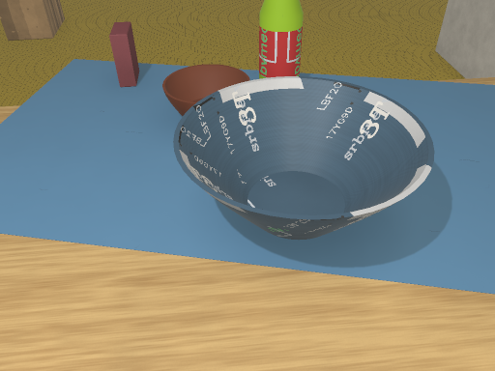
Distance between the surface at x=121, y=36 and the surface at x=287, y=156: 22 cm
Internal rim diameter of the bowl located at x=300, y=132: 16 cm
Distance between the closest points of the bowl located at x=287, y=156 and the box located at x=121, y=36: 17 cm
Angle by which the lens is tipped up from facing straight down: 51 deg
